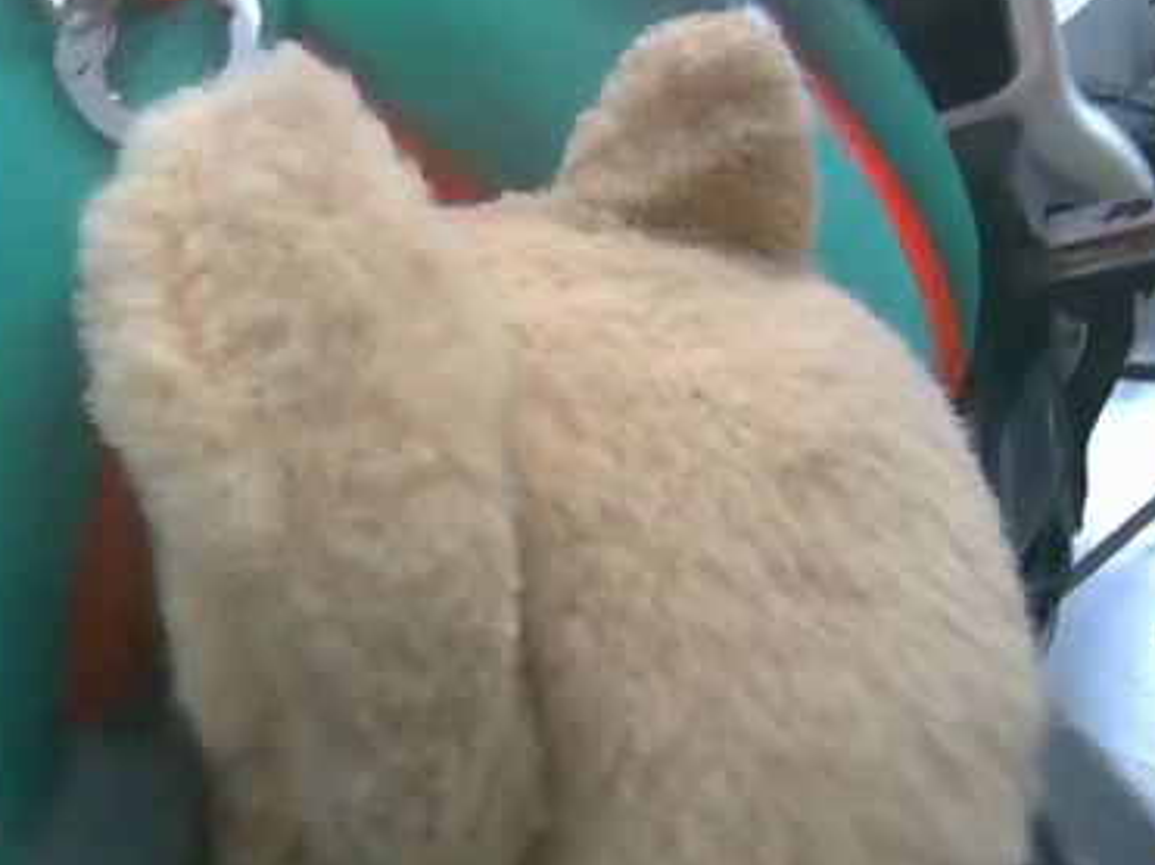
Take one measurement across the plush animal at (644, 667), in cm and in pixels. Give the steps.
Real span ≈ 5.0 cm
Edge pixels: (198, 741), (1021, 606)
Span in pixels = √((1021 - 198)² + (741 - 606)²) = 834 px
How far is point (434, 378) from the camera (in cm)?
6.7
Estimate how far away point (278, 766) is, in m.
0.070
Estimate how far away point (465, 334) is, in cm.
7.0
